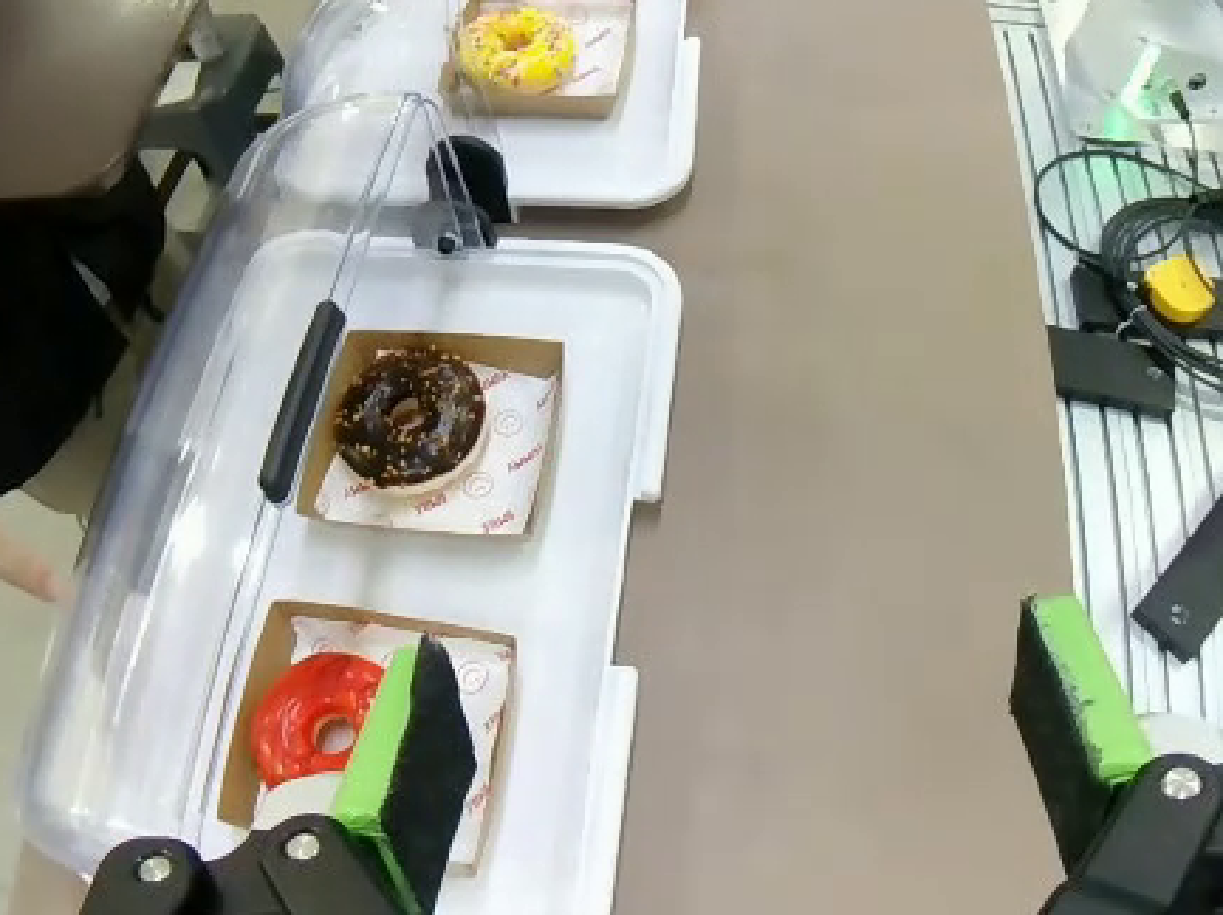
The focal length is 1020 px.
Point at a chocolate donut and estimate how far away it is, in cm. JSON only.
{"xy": [410, 416], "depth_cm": 60.0}
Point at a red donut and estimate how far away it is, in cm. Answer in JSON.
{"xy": [329, 687], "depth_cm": 50.0}
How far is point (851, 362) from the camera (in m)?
0.644
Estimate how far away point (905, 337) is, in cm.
65.4
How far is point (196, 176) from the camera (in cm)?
187.3
